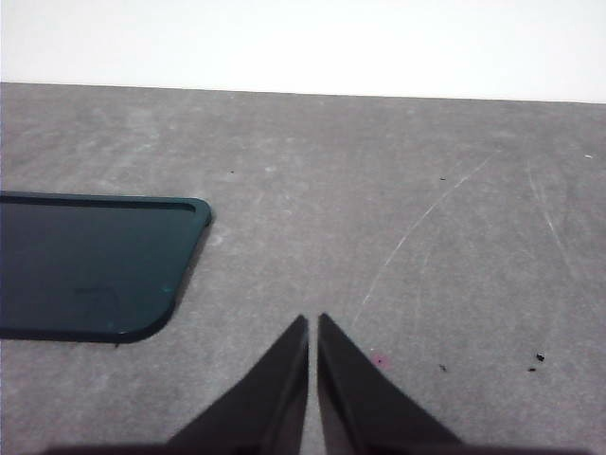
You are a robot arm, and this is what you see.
Query: From the camera's viewpoint, is the spot at pixel column 468, row 189 closer in than the spot at pixel column 222, row 107? Format: JSON
Result: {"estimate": true}
Query: quick check: the spot at pixel column 59, row 343 or the spot at pixel column 519, row 96 closer to cam? Format: JSON
Result: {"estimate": "spot at pixel column 59, row 343"}
Query: The spot at pixel column 431, row 434 is how far from the camera? (Unit: metres) Format: JSON
Result: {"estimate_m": 0.068}
Query: Roughly how far is the spot at pixel column 59, row 343 from the spot at pixel column 543, row 345 in the actual scene? (Unit: metres) Format: JSON
Result: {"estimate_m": 0.298}
Query: Compute the depth difference, the spot at pixel column 192, row 54 minus the spot at pixel column 543, row 345. (Unit: metres) Format: JSON
Result: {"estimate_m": 0.388}
Query: The spot at pixel column 192, row 54 is how far from the spot at pixel column 468, row 189? (Unit: metres) Format: JSON
Result: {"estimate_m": 0.464}
